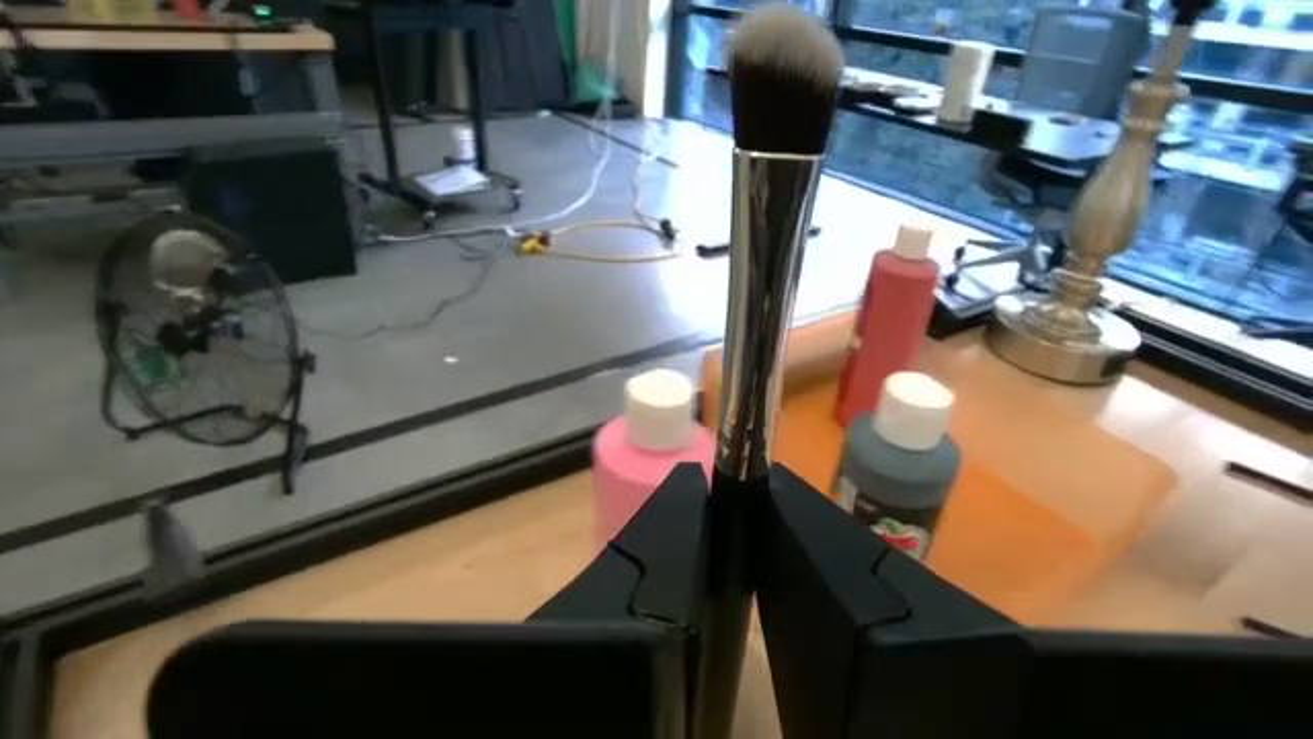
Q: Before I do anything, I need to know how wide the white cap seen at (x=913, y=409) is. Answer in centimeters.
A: roughly 2.7 centimeters
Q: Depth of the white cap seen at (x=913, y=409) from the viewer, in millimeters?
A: roughly 265 millimeters
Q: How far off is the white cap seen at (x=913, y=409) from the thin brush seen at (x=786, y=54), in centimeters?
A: roughly 22.0 centimeters
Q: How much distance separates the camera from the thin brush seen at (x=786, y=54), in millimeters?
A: roughly 69 millimeters
